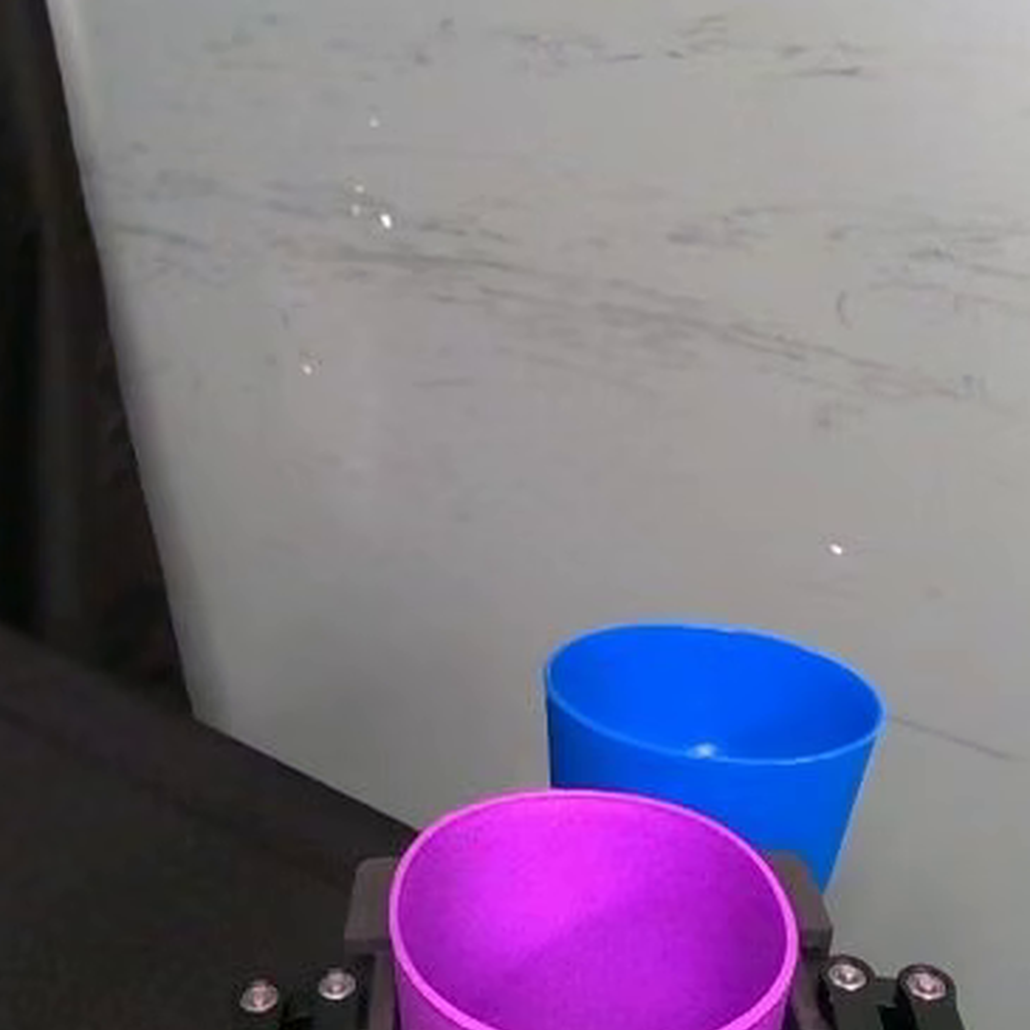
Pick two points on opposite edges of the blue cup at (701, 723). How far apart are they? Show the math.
Real size ≈ 6.5 cm
Edges: (546, 666), (858, 782)
Size in the image = √((858 − 546)² + (782 − 666)²) = 333 px
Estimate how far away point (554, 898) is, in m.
0.165
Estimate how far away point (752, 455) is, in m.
0.602
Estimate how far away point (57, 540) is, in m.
0.897
